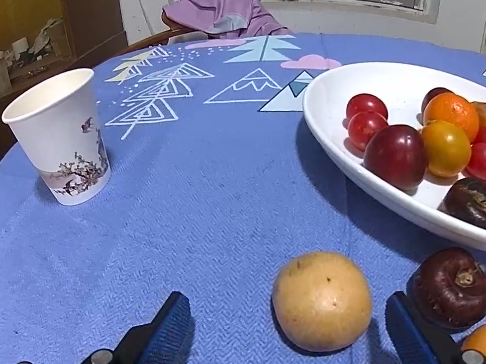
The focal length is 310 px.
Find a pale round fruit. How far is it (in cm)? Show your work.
Pixel: (320, 293)
Endpoints: (275, 314), (368, 288)
Size in the image = sqrt((368 - 275)**2 + (314 - 288)**2) = 97 px
Real size ~ 3.9 cm
Distance = focal length * real size / size in the image = 310 * 3.9 / 97 = 12.5 cm
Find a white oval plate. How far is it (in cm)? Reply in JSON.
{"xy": [400, 84], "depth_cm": 28.1}
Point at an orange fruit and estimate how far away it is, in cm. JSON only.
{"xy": [447, 107], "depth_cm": 19.0}
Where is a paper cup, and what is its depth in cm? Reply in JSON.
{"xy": [55, 124], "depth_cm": 14.0}
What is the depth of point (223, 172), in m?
0.207
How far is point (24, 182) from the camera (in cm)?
19.8
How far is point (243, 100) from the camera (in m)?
0.286
